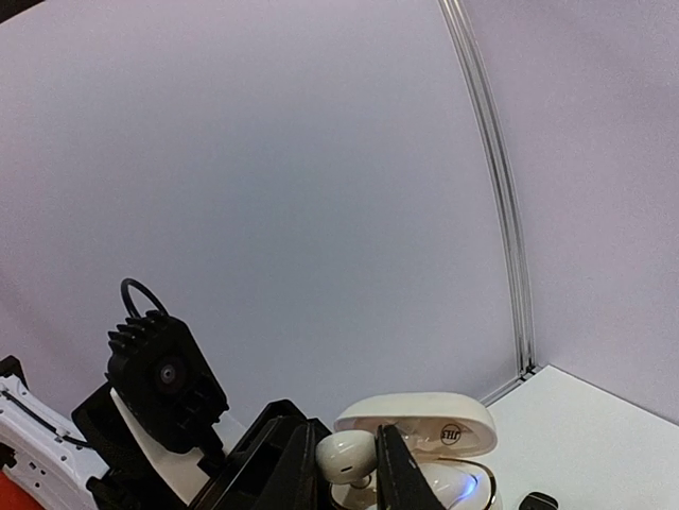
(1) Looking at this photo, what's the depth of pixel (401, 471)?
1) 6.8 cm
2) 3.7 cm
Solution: 1
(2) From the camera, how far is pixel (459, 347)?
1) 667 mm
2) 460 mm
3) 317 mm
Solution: 1
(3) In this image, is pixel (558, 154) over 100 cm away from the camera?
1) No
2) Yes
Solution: 1
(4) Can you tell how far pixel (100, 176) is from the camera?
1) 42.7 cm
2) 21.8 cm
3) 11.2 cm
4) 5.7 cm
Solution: 1
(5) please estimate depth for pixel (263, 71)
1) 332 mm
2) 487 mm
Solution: 2
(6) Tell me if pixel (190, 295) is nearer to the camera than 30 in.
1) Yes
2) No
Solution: 1
